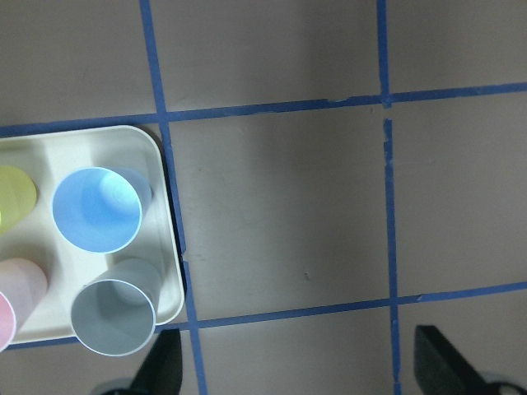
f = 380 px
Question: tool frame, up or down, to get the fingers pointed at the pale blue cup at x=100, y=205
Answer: up

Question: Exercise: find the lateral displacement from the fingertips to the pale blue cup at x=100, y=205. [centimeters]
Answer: left by 18.7 centimeters

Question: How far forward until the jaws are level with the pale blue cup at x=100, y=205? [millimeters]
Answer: 241 millimeters

